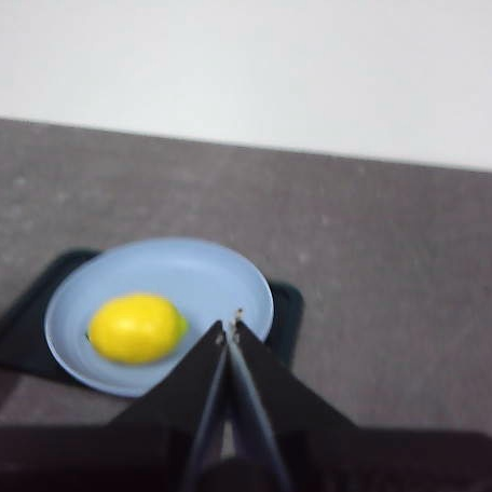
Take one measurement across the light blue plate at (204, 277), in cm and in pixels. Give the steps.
Actual span ≈ 20.1 cm
Opposite edges: (54, 354), (252, 264)
Span in pixels = √((252 − 54)² + (354 − 264)²) = 217 px
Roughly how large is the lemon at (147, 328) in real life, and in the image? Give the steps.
Actual span ≈ 8.0 cm
Opposite edges: (89, 328), (187, 328)
Span in pixels = 187 − 89 = 98 px
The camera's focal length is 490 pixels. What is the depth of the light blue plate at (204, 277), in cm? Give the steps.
Depth = focal length × actual span / span in pixels = 490 × 20.1 / 217 = 45.4 cm
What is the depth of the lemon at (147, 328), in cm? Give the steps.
Depth = focal length × actual span / span in pixels = 490 × 8.0 / 98 = 40.0 cm
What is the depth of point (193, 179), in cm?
70.3
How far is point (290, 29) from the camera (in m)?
0.686
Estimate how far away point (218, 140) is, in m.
0.809
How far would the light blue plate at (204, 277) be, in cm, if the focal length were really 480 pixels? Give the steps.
Depth = focal length × actual span / span in pixels = 480 × 20.1 / 217 = 44.5 cm
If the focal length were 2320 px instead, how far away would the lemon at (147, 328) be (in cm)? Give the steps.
Depth = focal length × actual span / span in pixels = 2320 × 8.0 / 98 = 189.4 cm
